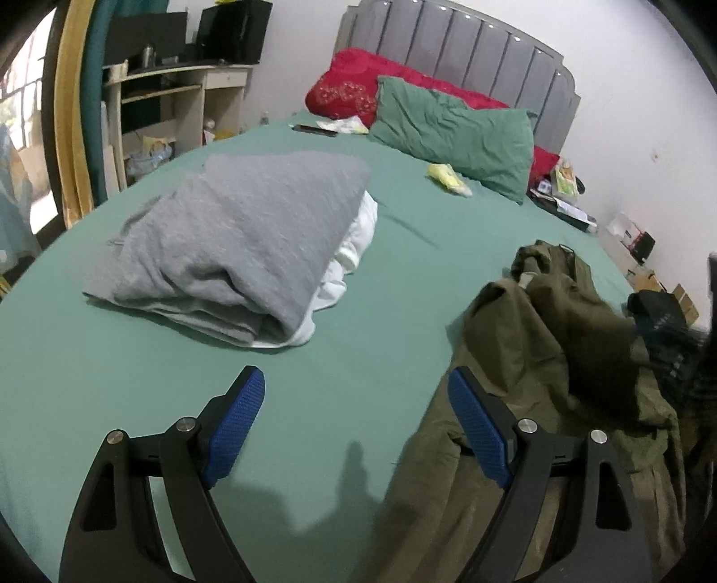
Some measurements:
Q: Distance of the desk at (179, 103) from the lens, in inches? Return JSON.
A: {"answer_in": 38.1}
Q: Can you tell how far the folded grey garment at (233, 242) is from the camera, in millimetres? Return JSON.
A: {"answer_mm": 193}
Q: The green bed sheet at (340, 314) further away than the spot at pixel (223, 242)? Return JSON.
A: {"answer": true}
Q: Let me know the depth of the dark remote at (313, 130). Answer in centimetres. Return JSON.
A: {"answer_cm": 81.8}
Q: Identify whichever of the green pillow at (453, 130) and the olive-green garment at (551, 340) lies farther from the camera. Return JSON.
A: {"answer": "green pillow"}
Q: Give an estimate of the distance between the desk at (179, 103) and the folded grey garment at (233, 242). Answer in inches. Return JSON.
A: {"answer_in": 59.0}
